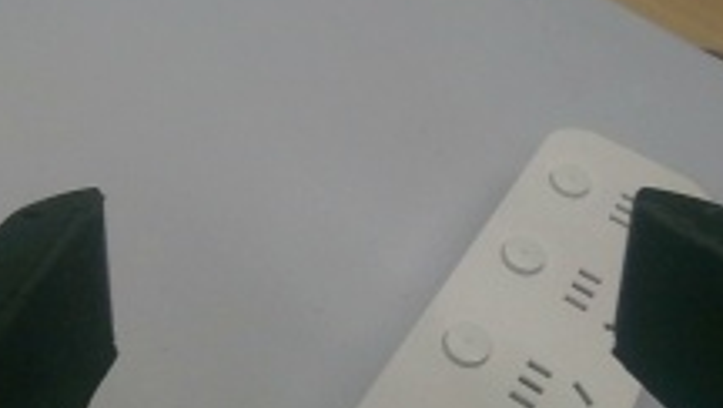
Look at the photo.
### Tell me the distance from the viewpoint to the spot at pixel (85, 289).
0.083 m.

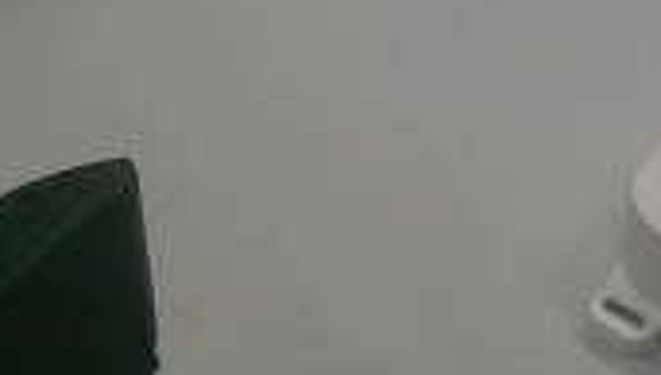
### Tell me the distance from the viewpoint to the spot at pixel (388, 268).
0.216 m.

